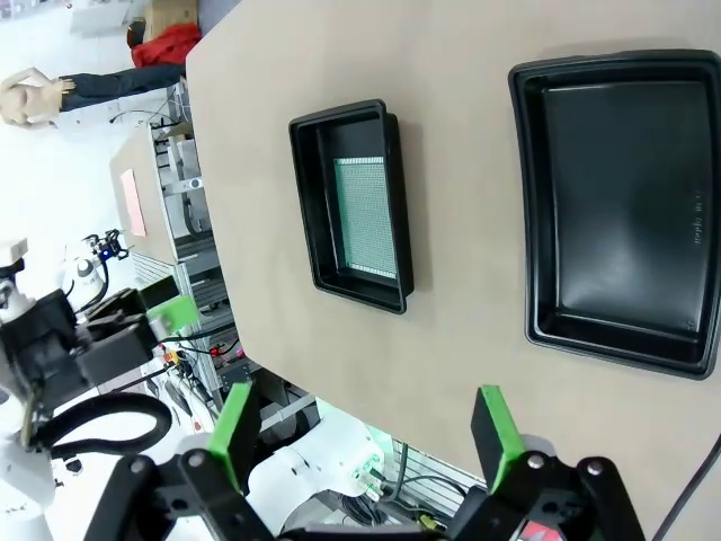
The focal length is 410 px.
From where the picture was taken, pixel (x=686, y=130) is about 17.1 centimeters away.
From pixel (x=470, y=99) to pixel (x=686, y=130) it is 15.8 centimeters.
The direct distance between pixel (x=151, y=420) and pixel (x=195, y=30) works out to 284.4 centimeters.
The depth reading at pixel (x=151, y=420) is 270.5 centimeters.
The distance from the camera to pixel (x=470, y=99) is 27.6 centimeters.
